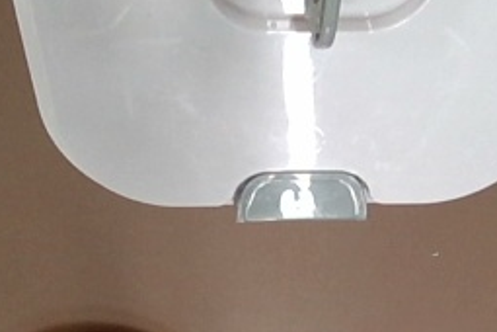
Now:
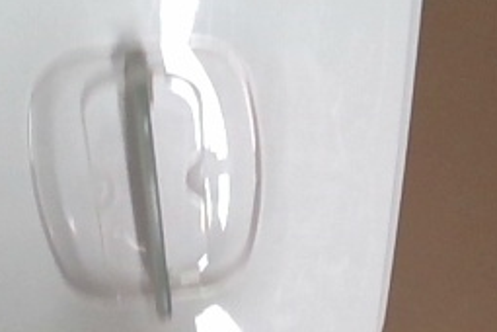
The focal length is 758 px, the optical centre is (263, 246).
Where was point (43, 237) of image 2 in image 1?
out of view
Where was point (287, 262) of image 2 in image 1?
[471, 8]
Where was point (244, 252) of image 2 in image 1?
out of view
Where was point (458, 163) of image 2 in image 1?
out of view
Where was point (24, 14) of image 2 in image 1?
out of view
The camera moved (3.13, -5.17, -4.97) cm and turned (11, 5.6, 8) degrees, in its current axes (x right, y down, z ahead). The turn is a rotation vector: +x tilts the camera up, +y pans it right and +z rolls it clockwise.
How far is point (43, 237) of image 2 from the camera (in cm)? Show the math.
Match in image 1: out of view, so can't triangulate
Estimated depth ≈ 33.4 cm
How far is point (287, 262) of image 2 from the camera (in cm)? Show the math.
Match in image 1: (471, 8)
Lens distortion: small
Corrected for the turn = (471, 8) rotated by (-11, -5.6, -8) degrees = (363, 144)
Disparity in y = 144 - 262 = -118 px
Pixels from centre = 144 - 246 = -102 px
Depth = (focal length × move down - pixels from centre × move ahead) / disparity = (758 × (-5.17) - (-102) × (-4.97)) / (-118) = (-3918.86 - 506.94) / (-118) = -4425.8 / (-118) = 37.5 cm
